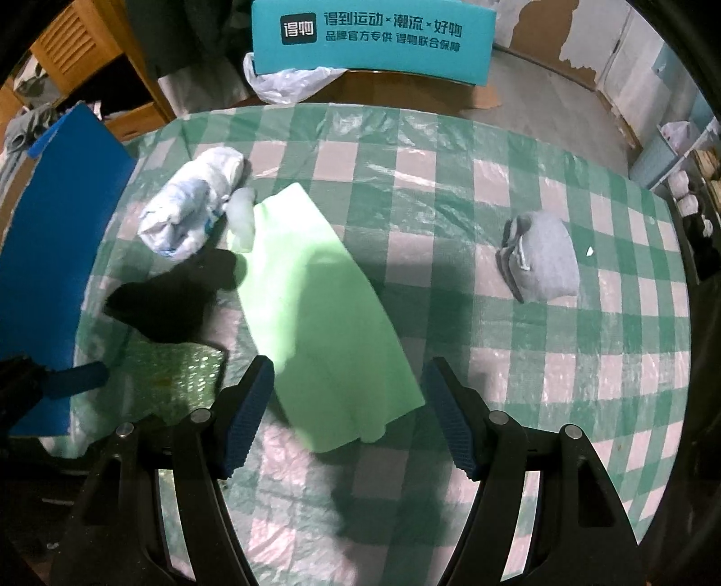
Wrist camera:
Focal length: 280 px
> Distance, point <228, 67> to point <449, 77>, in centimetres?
59.7 centimeters.
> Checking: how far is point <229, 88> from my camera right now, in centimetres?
55.3 centimeters.
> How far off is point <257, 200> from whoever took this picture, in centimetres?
19.2 centimeters.
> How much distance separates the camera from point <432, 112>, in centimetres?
39.0 centimeters.
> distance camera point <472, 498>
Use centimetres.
12.9 centimeters.
